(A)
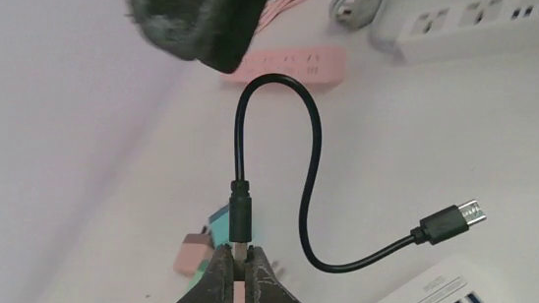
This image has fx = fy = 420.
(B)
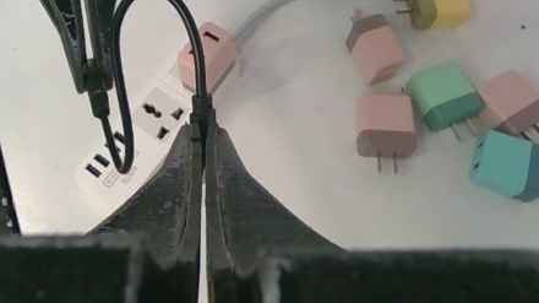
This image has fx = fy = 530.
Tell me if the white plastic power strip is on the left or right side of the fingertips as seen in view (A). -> Right.
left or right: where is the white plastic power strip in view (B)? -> Left.
